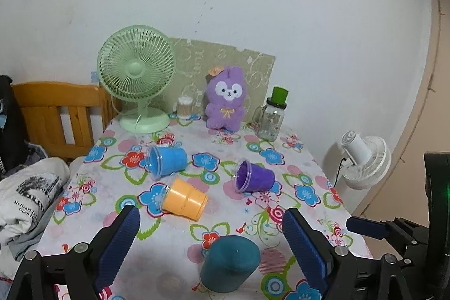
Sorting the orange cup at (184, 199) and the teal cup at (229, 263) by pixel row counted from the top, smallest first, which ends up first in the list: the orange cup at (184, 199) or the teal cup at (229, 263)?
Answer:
The orange cup.
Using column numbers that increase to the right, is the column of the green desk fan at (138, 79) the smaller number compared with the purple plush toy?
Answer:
Yes.
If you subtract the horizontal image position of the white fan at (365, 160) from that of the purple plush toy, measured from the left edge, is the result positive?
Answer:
No.
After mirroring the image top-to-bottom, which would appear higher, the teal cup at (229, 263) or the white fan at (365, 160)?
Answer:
The teal cup.
